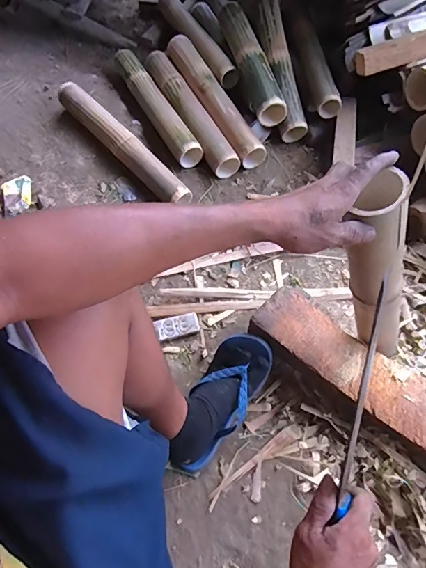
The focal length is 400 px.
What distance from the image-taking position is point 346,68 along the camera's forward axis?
1125 mm

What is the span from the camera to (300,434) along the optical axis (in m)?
0.72

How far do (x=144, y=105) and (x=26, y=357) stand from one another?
0.99 meters

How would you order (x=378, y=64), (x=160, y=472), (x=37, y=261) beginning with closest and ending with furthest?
1. (x=37, y=261)
2. (x=160, y=472)
3. (x=378, y=64)

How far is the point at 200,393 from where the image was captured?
70.8 cm

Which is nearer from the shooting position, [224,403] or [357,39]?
[224,403]

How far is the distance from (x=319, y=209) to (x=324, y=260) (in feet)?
1.91

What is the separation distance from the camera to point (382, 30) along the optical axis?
1.09m

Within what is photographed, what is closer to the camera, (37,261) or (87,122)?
(37,261)

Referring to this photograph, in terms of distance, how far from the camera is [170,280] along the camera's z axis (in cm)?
91.1

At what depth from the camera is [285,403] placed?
0.75 meters

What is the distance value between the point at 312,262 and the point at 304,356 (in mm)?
300

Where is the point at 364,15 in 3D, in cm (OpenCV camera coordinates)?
(42.2, -74.8, 112.4)

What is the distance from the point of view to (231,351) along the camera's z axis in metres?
0.74

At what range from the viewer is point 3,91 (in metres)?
1.23

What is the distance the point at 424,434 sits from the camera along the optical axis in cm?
63.2

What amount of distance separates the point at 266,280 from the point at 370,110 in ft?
1.95

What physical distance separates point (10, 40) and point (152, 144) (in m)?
0.71

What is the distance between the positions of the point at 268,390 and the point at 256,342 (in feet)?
0.37

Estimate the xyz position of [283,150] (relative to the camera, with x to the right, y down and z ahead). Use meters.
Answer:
(0.200, -0.378, 1.144)

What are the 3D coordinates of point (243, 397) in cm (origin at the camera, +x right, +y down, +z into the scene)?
(5.3, 19.4, 68.8)

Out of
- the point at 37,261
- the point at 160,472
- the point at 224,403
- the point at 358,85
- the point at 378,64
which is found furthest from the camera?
the point at 358,85
